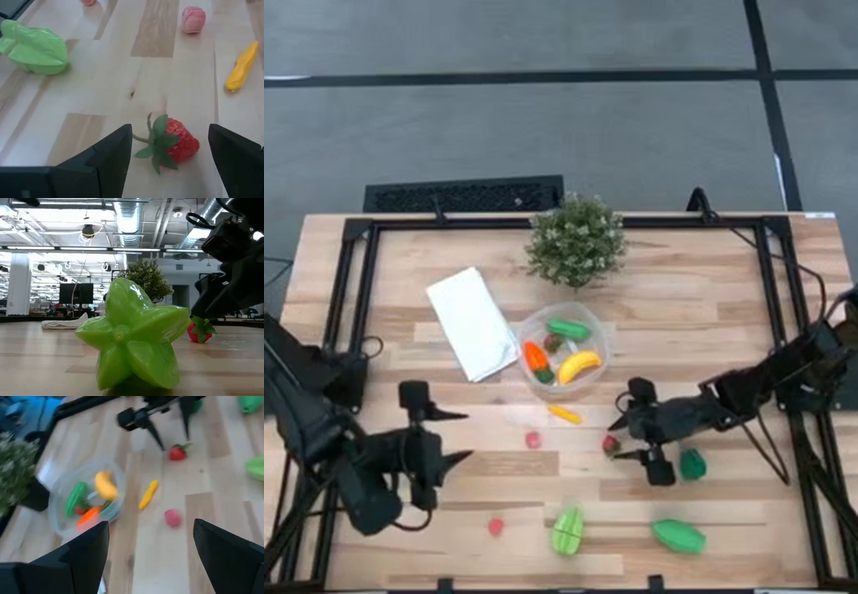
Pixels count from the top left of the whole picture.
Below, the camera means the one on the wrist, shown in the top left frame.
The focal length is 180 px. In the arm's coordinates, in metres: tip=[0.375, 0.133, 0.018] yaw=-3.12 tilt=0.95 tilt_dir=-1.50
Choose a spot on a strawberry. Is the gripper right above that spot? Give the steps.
Strawberry: at (169, 144)
Going straight down, the gripper lands at: (170, 133)
Gap right in the picture ≈ -0.001 m
Gap up in the picture ≈ -0.006 m
Picture right, in the arm's axes = (cos(yaw), sin(yaw)) = (cos(-3.12), sin(-3.12)) = (-1.000, -0.022)
Picture up, in the arm's axes = (-sin(yaw), cos(yaw)) = (0.022, -1.000)
Move = gap right × picture right + gap up × picture up = -0.001 × (-1.000, -0.022) + (-0.006) × (0.022, -1.000) = (0.001, 0.006) m
Goal = tip + move = (0.375, 0.133) + (0.001, 0.006) = (0.376, 0.139) m
Distance to move = √(0.001² + 0.006²) = 0.006 m
Lined up (within 0.02 m)? 0.006 < 0.02, so yes
